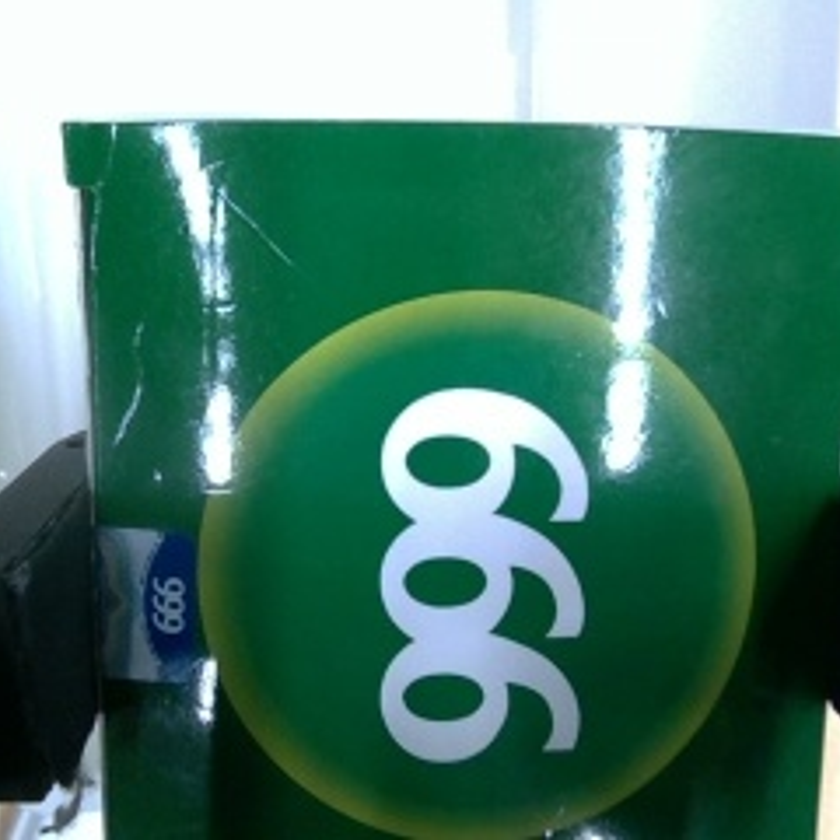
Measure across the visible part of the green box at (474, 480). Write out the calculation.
Physical size ≈ 7.5 cm
Edges: (97, 478), (839, 482)
Size in the image = √((839 − 97)² + (482 − 478)²) = 742 px
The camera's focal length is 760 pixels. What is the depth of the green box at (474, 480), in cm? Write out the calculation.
Depth = focal length × physical size ÷ size in the image = 760 × 7.5 ÷ 742 = 7.7 cm
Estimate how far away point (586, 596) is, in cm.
7.7
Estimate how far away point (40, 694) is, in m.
0.068
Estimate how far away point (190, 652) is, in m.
0.077
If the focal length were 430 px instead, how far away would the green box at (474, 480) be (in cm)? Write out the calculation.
Depth = focal length × physical size ÷ size in the image = 430 × 7.5 ÷ 742 = 4.3 cm
